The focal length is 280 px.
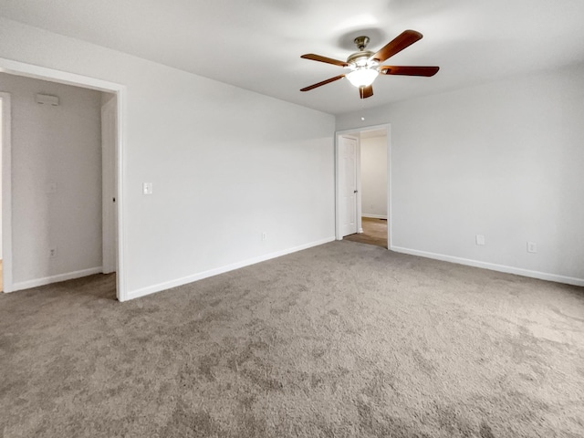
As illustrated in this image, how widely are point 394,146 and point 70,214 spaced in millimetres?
4847

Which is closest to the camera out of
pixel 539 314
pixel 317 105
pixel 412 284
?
pixel 539 314

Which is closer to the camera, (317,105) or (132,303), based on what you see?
(132,303)

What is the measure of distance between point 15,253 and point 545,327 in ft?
17.4

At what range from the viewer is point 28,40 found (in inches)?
92.0

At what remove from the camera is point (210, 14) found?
2.18 m

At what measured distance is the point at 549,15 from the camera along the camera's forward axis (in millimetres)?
2209

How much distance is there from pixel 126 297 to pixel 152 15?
8.49ft

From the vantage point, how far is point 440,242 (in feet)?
14.3

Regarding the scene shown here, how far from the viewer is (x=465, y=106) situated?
395 cm

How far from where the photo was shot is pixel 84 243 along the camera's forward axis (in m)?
3.75

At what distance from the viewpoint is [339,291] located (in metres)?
3.13

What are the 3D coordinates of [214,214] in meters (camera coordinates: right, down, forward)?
(-1.01, -0.05, 3.70)

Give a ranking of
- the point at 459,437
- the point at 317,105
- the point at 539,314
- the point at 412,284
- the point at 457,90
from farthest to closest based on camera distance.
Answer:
the point at 317,105
the point at 457,90
the point at 412,284
the point at 539,314
the point at 459,437

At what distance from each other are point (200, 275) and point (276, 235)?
1.42 meters

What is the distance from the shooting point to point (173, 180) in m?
3.28

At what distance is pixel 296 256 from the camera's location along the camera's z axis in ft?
15.0

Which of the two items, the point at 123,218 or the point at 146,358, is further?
the point at 123,218

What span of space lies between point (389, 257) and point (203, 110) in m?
3.42

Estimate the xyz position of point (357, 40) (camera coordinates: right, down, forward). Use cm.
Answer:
(59, -160, 253)

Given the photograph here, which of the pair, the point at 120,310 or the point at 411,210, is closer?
the point at 120,310

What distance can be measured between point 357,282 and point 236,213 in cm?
187

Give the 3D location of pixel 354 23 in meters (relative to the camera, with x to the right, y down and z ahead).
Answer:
(0.52, -1.62, 2.33)
